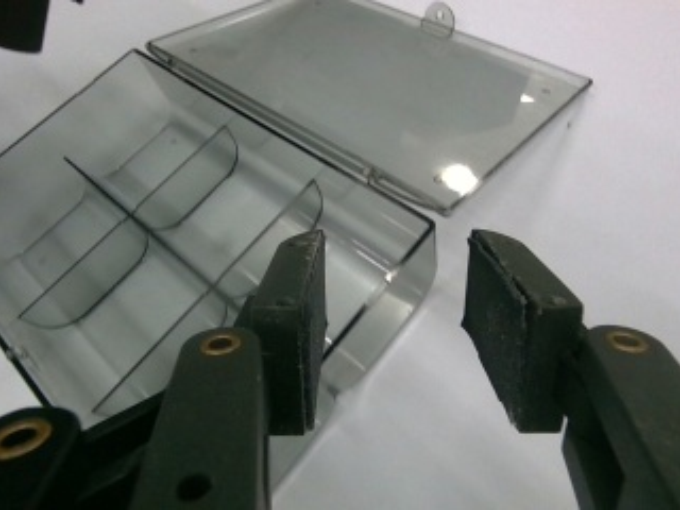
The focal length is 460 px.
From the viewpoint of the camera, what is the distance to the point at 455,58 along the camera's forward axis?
0.797 ft

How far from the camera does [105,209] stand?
0.802ft

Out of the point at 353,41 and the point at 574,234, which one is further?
the point at 353,41

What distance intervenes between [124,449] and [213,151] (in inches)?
7.90

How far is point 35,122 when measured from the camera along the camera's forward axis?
11.83 inches

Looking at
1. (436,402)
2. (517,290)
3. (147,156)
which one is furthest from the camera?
(147,156)

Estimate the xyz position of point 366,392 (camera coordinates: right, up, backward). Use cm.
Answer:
(1.0, -5.1, -17.2)

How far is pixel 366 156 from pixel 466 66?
2.95 inches

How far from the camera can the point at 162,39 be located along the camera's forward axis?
0.32m

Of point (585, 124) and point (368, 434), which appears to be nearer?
point (368, 434)

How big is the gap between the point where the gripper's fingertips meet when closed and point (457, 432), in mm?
77

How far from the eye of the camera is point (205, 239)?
22.1 cm

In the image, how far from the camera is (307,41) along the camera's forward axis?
27.9 cm

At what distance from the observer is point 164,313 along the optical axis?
207 mm

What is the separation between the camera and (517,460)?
15.0cm

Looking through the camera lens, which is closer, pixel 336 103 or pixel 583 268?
pixel 583 268

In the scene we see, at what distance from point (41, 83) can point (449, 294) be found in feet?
1.01

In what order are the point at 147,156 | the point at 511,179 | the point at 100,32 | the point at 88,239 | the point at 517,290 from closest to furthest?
1. the point at 517,290
2. the point at 511,179
3. the point at 88,239
4. the point at 147,156
5. the point at 100,32

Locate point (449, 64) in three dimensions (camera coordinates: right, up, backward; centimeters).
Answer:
(5.9, 10.1, -24.2)

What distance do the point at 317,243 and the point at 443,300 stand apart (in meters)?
0.10

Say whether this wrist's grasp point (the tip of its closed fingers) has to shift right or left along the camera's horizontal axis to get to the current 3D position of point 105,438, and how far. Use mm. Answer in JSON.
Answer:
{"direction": "left", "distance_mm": 48}

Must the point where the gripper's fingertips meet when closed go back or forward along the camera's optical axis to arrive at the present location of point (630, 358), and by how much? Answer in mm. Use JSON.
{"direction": "back", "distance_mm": 48}

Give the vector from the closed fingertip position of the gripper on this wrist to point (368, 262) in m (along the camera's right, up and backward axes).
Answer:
(-0.004, 0.003, -0.085)

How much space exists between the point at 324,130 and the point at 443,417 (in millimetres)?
151

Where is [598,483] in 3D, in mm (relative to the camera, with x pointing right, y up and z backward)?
(35, -31, -60)

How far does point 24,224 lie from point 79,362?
0.280 feet

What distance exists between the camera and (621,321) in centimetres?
16.2
